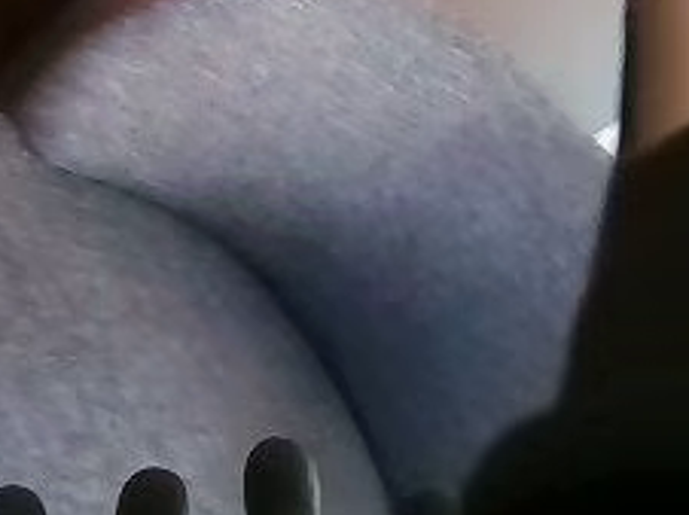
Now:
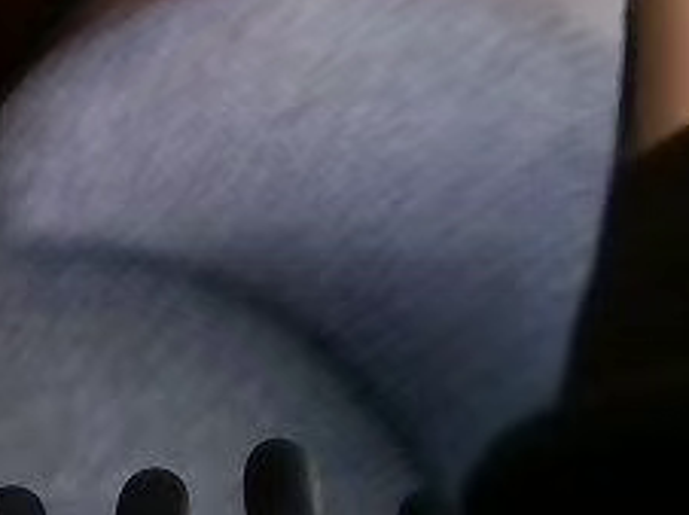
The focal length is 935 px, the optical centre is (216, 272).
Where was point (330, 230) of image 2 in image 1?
[289, 187]
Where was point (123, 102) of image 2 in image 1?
[137, 69]
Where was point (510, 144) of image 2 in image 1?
[435, 127]
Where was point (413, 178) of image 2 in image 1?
[357, 149]
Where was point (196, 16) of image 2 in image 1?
[197, 7]
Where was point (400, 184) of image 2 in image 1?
[347, 153]
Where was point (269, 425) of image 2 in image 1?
[234, 327]
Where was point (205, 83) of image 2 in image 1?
[200, 60]
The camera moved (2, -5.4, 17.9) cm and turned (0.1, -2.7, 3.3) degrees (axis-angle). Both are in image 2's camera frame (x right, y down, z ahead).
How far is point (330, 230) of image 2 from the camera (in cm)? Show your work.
Same point in image 1: (289, 187)
Lens distortion: small
Corrected for the turn = (289, 187) rotated by (-0.1, 2.7, -3.3) degrees = (328, 183)
Disparity in y = 183 - 230 = -47 px
Pixels from centre = 183 - 272 = -89 px
Depth = (focal length × move down - pixels from centre × move ahead) / disparity = (935 × (-5.4) - (-89) × 17.9) / (-47) = (-5049 - (-1593.1)) / (-47) = -3455.9 / (-47) = 73.5 cm
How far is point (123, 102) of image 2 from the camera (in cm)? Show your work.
Same point in image 1: (137, 69)
Lens distortion: small
Corrected for the turn = (137, 69) rotated by (-0.1, 2.7, -3.3) degrees = (170, 75)
Disparity in x = 170 - 123 = 47 px
Pixels from centre = 170 - 216 = -46 px
Depth = (focal length × move right - pixels from centre × move ahead) / disparity = (935 × 2 - (-46) × 17.9) / 47 = (1870 - (-823.4)) / 47 = 2693.4 / 47 = 57.3 cm
